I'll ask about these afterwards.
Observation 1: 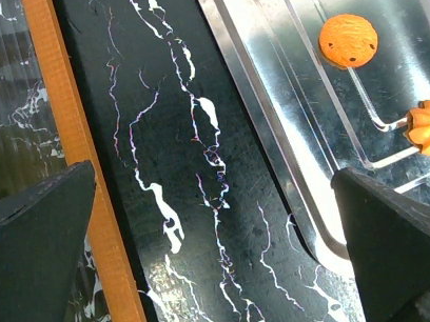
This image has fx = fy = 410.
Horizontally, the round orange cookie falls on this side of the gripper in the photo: right
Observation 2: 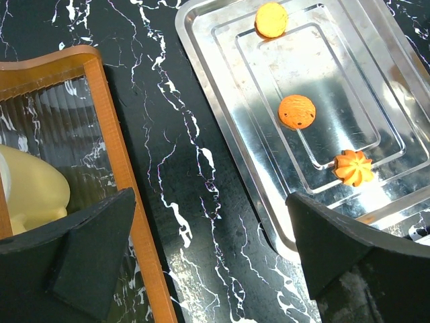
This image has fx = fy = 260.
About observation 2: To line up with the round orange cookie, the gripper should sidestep right.
